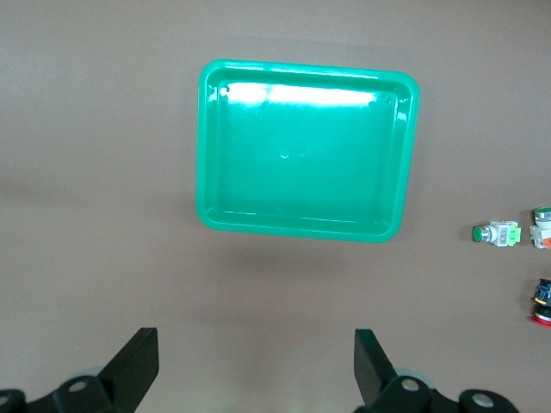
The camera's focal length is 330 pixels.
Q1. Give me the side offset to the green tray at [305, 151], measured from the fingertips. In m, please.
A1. 0.054 metres to the right

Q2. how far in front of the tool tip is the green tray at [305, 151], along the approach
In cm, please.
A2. 39.3 centimetres

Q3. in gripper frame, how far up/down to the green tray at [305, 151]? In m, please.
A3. 0.125 metres up

